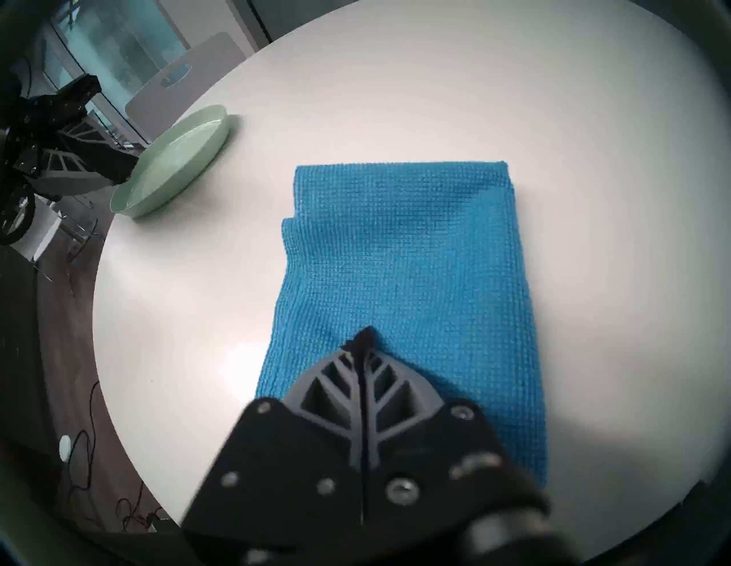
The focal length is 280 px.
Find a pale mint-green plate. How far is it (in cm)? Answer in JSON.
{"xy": [176, 158], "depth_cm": 32.8}
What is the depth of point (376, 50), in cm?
30.2
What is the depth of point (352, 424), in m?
0.070
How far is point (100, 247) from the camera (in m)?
2.138
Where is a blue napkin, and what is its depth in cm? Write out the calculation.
Location: (407, 250)
Edge pixels: (273, 323), (533, 323)
Span in pixels = 533 − 273 = 260 px
Physical span ≈ 11.7 cm
Distance = focal length × physical span ÷ span in pixels = 280 × 11.7 ÷ 260 = 12.6 cm
